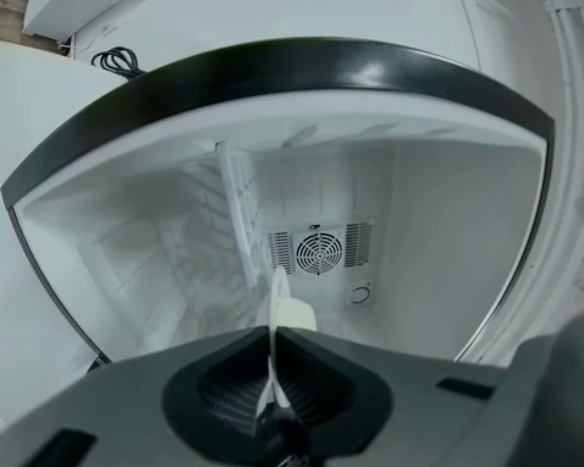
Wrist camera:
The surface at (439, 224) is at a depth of 0.203 m.
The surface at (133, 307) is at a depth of 0.167 m.
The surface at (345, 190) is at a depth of 0.280 m.
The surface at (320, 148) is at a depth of 0.248 m.
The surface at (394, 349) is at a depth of 0.301 m.
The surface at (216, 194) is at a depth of 0.263 m.
